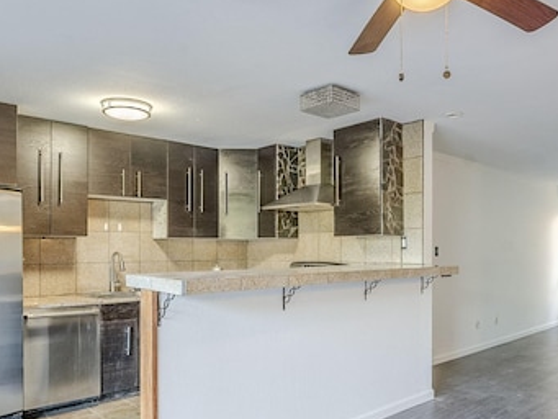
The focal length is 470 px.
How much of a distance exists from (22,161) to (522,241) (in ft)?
22.3

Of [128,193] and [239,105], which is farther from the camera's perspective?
[128,193]

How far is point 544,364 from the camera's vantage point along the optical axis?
5264 mm

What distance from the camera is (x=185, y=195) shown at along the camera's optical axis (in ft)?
16.8

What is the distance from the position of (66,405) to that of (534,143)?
5.29 metres

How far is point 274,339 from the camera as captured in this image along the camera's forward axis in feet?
9.66

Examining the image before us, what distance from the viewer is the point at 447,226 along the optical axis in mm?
5707

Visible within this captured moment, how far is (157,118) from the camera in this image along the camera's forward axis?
4196 millimetres

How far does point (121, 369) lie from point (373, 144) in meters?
3.06

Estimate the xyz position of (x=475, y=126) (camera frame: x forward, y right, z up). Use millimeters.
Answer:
(4424, 1859, 764)

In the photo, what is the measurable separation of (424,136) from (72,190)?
317 cm

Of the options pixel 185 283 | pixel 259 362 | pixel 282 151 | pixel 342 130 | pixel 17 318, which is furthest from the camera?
pixel 282 151

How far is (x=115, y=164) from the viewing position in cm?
464

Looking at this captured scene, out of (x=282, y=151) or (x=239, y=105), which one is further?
(x=282, y=151)

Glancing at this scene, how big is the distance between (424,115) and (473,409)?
100 inches

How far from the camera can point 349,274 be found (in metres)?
3.11

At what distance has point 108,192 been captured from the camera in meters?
4.57

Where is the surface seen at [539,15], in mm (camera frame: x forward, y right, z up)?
(1810, 989, 726)

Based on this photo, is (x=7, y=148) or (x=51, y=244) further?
(x=51, y=244)

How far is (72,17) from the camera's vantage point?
8.06 feet

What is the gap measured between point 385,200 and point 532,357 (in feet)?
11.0

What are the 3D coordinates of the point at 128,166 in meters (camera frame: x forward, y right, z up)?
(4.72, -1.44, 0.40)

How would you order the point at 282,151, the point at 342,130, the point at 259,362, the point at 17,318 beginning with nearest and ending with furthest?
the point at 259,362, the point at 17,318, the point at 342,130, the point at 282,151
